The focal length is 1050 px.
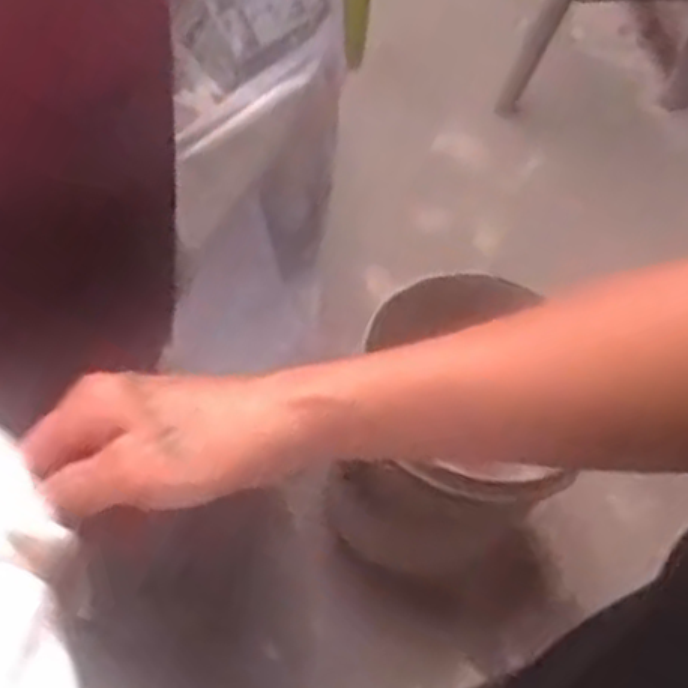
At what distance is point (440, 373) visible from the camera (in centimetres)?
45.5

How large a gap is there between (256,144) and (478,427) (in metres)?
0.330

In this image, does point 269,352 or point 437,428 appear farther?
point 269,352

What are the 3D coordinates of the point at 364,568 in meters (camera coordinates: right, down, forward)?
(0.023, 0.307, 1.465)

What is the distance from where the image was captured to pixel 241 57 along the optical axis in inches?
27.19

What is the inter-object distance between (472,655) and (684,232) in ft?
2.754

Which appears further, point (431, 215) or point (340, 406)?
point (431, 215)

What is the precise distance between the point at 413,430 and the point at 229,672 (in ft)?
3.526

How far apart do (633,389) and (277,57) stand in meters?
0.362

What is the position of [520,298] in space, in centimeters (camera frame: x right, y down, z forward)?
(21.0, -5.7, 133.7)

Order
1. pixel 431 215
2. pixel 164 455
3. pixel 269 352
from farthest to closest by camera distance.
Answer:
pixel 431 215 > pixel 269 352 > pixel 164 455

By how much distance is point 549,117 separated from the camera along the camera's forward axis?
1.821 m

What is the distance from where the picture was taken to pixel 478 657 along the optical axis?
147.7cm

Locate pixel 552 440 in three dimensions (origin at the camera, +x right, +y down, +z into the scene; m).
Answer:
(0.088, 0.042, 0.476)

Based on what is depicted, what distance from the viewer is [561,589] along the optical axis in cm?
147.6

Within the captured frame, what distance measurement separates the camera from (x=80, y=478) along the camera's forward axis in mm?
443

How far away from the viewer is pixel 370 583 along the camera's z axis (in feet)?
4.812

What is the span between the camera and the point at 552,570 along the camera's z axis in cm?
147.2

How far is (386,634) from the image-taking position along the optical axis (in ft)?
4.837

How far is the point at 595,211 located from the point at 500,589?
72.5cm

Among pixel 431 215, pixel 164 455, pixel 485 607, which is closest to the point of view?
pixel 164 455

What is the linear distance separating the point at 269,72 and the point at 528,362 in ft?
1.119
